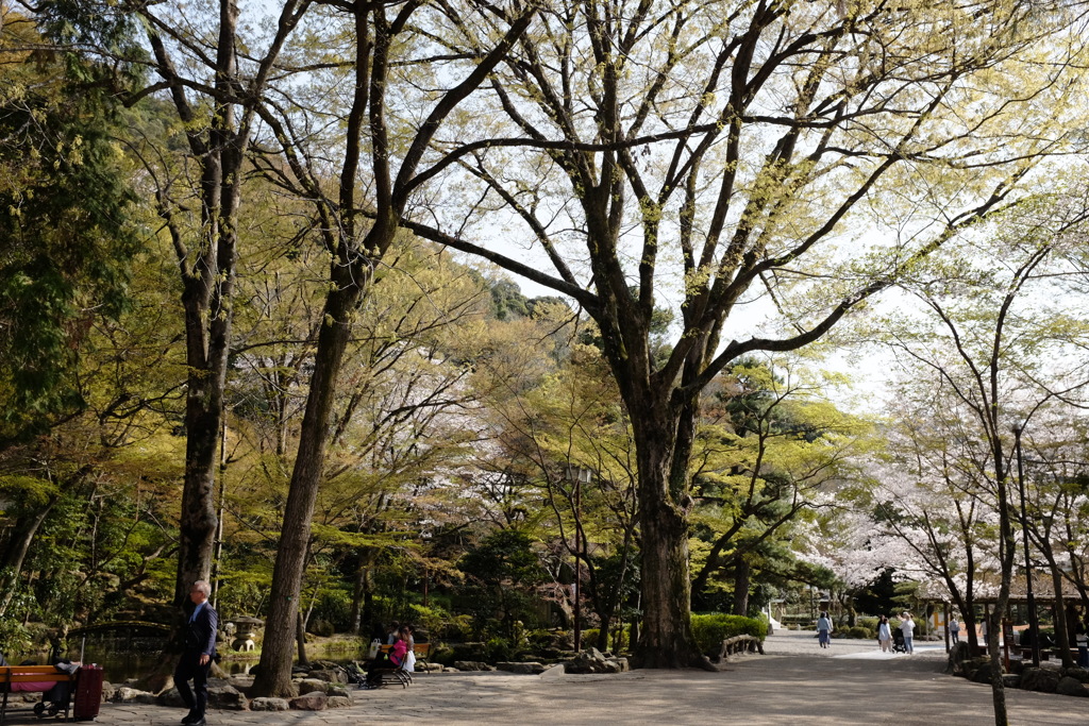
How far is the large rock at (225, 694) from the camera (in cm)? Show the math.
Opposite edges: (208, 702), (248, 702)
True size ≈ 38.6 cm
Size in the image = 248 − 208 = 40 px
Focal length ≈ 830 px
Depth = focal length × true size ÷ size in the image = 830 × 38.6 ÷ 40 = 801.0 cm
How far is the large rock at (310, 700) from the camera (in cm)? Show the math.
Opposite edges: (289, 701), (327, 701)
True size ≈ 36.7 cm
Size in the image = 327 − 289 = 38 px
Depth = focal length × true size ÷ size in the image = 830 × 36.7 ÷ 38 = 801.6 cm
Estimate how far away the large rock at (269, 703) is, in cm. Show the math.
Opposite edges: (250, 704), (288, 704)
True size ≈ 36.9 cm
Size in the image = 288 − 250 = 38 px
Depth = focal length × true size ÷ size in the image = 830 × 36.9 ÷ 38 = 806.0 cm
